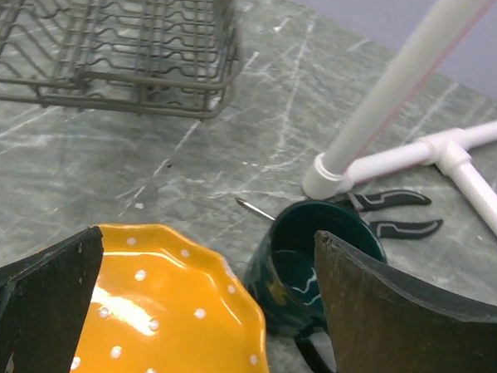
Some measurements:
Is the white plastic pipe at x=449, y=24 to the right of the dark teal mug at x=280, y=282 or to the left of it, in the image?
Right
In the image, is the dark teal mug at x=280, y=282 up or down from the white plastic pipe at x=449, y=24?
Down
